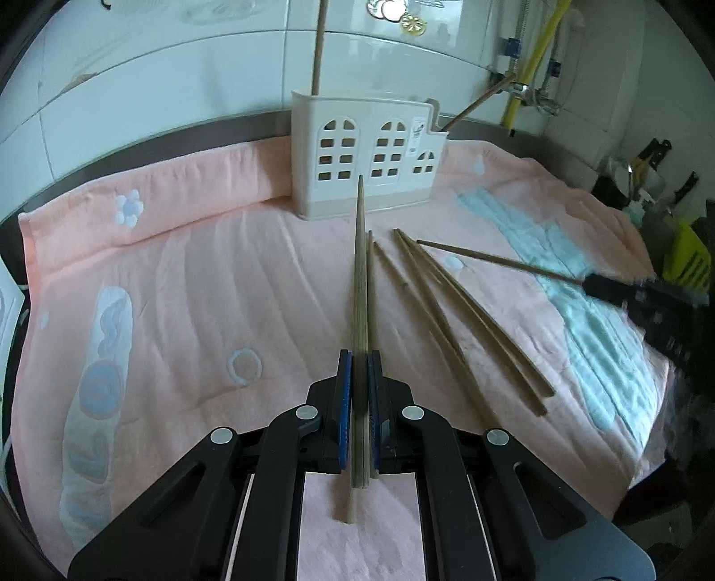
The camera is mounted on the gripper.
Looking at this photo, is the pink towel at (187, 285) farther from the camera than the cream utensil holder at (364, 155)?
no
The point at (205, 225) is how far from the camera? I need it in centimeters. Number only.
27.6
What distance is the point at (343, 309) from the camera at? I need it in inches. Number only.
8.8
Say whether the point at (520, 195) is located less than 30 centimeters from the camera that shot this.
no
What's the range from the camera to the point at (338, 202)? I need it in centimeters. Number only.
30.4
